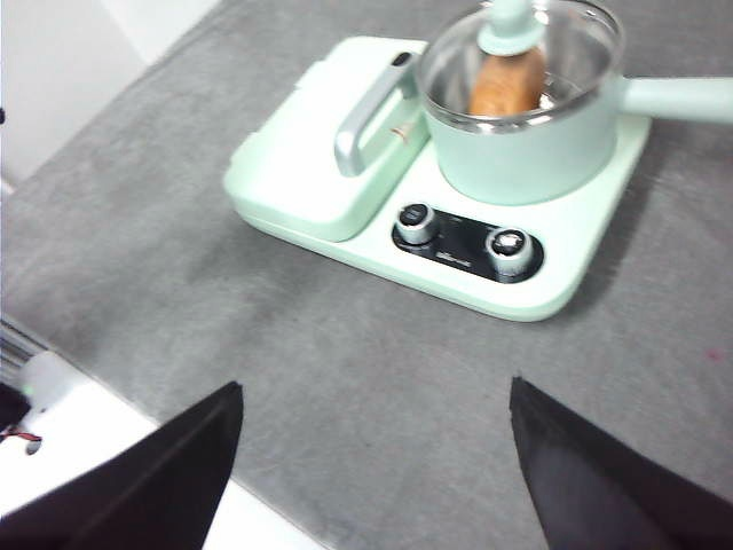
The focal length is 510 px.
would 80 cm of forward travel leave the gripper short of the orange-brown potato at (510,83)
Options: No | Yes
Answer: No
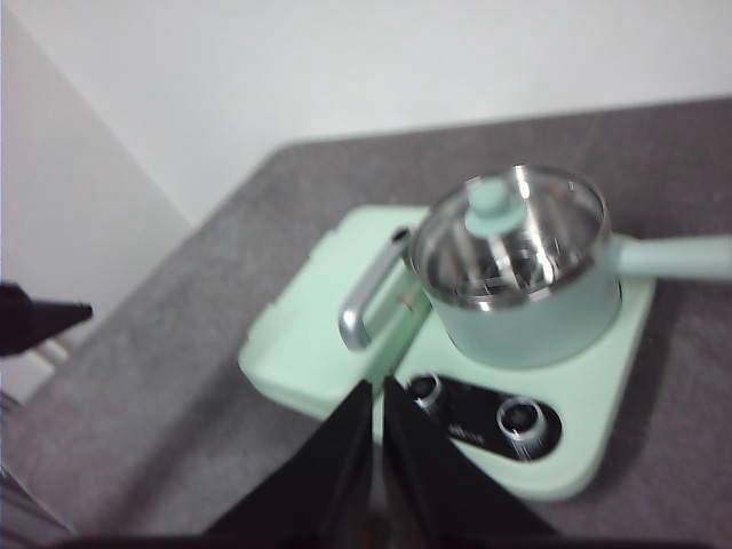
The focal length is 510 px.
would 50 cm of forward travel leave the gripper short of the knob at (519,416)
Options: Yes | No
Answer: No
